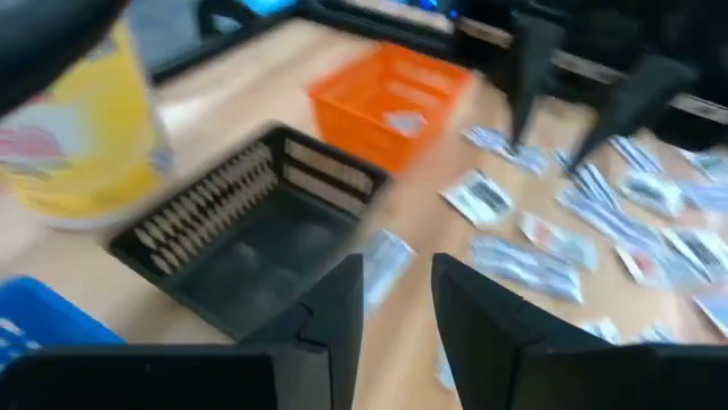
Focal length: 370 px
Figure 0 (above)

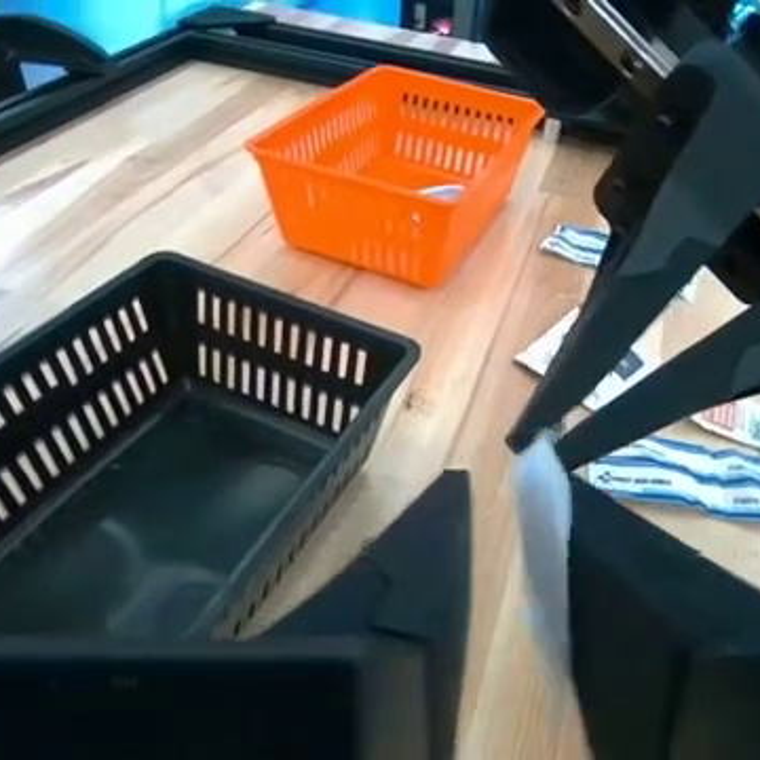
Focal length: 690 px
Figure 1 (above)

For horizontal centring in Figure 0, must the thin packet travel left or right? left
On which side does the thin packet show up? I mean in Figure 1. right
